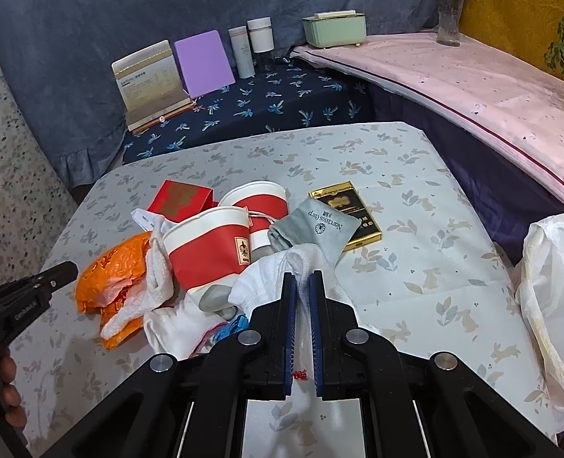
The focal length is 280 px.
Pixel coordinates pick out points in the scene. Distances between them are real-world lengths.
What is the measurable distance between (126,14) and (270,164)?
77.7 cm

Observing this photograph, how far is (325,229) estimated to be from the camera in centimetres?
29.7

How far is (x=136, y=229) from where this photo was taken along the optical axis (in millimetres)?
385

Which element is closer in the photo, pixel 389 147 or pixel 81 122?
pixel 389 147

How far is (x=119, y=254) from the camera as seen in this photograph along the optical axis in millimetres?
265

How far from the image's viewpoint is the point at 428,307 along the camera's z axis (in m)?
0.225

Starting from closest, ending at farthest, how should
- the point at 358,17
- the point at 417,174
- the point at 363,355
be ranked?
1. the point at 363,355
2. the point at 417,174
3. the point at 358,17

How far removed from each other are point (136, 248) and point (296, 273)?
210 mm

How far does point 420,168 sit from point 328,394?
36.5cm

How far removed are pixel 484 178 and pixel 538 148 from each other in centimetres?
28.2

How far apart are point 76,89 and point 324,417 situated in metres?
1.025

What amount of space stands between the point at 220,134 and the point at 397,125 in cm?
40.2

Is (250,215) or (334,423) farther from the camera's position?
(250,215)

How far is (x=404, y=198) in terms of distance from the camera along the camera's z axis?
1.065ft

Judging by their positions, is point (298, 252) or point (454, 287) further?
point (454, 287)

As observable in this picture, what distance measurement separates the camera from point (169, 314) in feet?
0.798

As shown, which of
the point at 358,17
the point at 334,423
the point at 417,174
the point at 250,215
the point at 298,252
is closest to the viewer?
the point at 298,252

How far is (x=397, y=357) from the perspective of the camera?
6.4cm

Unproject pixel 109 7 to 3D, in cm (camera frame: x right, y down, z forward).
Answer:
(-56.3, -67.3, 55.8)

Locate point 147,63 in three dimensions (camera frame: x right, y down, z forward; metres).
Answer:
(-0.448, -0.523, 0.734)

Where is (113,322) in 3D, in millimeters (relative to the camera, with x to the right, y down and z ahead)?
(-165, 92, 232)

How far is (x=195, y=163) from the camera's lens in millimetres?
477

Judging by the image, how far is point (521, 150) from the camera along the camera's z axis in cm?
30.5
